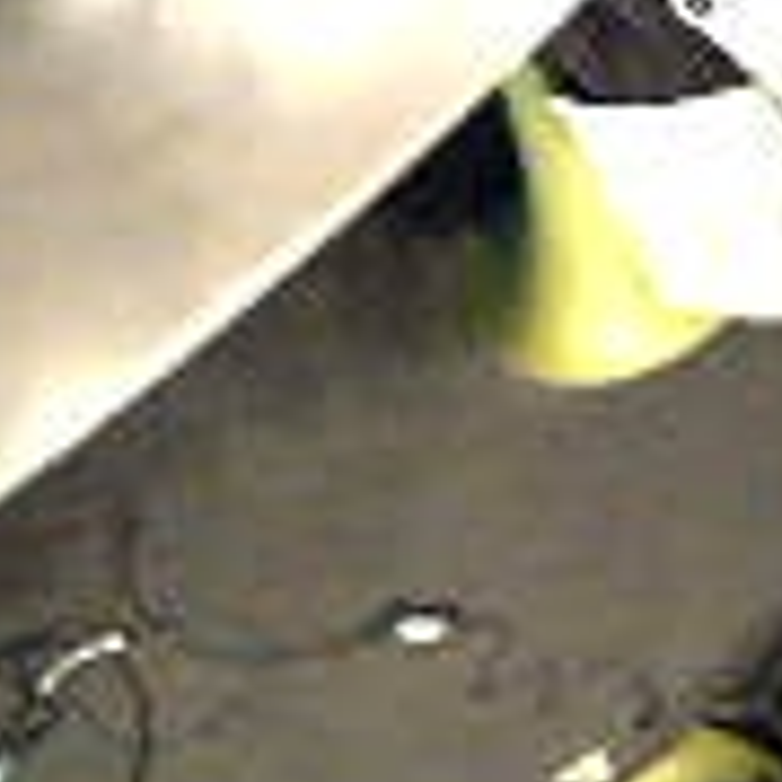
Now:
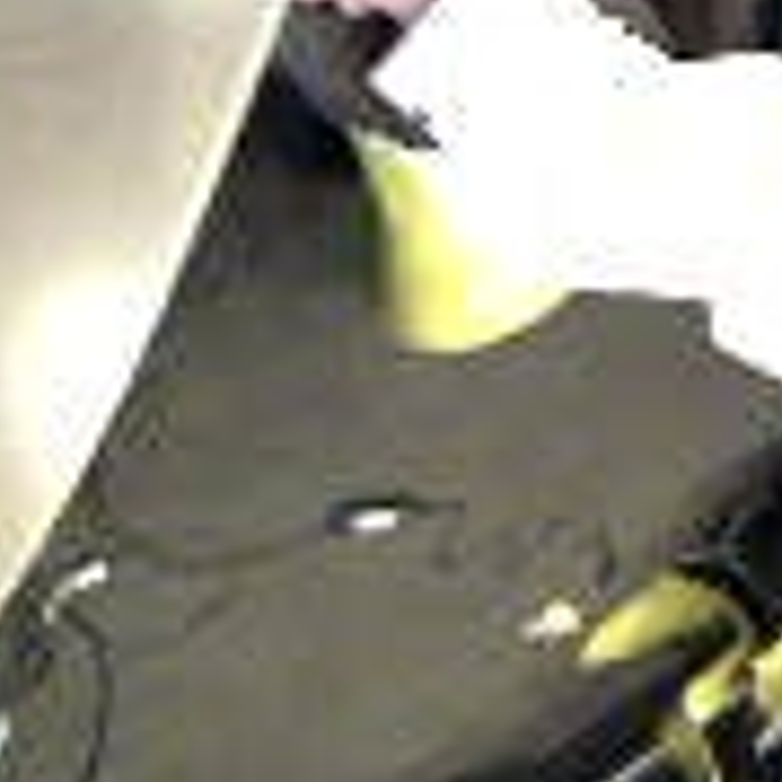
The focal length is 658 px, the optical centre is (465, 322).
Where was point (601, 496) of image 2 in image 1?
[648, 636]
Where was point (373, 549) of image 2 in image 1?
[414, 663]
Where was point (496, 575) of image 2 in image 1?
[534, 710]
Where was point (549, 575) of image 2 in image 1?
[586, 717]
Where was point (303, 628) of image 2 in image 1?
[325, 748]
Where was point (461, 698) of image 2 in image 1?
out of view
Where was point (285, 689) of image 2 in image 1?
out of view
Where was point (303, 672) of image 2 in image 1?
out of view
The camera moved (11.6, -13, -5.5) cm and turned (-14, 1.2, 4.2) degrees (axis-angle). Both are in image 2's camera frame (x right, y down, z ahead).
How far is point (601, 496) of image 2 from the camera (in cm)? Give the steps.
Same point in image 1: (648, 636)
Lens distortion: too large to triangulate
Depth ~ 185.7 cm
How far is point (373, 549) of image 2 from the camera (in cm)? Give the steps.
Same point in image 1: (414, 663)
Lens distortion: too large to triangulate
Depth ~ 143.8 cm
